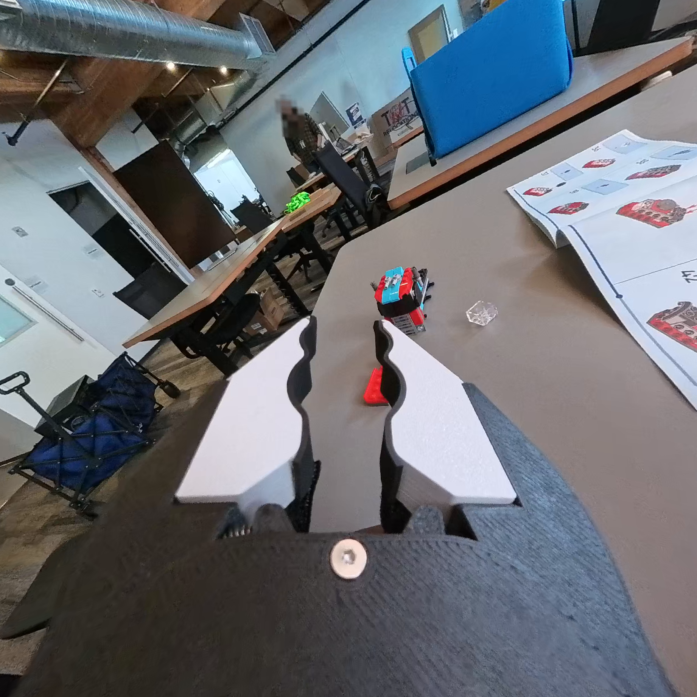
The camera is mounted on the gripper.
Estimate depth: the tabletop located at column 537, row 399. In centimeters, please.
Estimated at 17.5 centimetres.
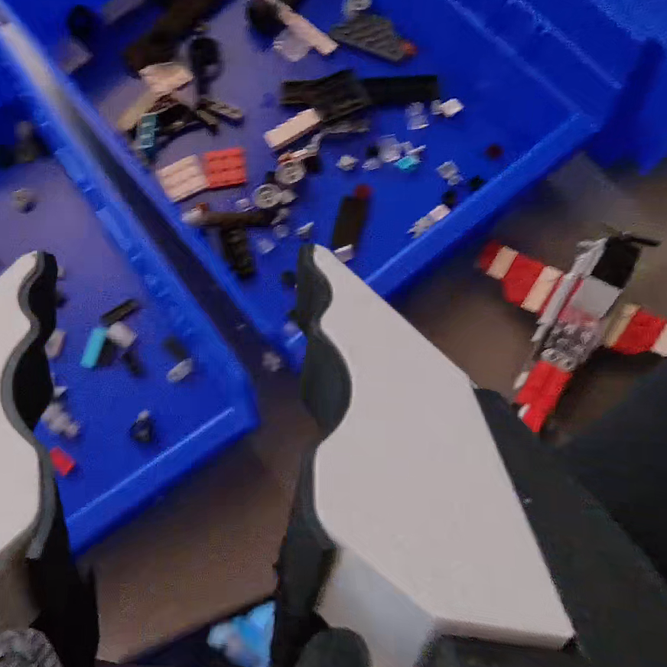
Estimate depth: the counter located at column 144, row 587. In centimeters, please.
Estimated at 33.2 centimetres.
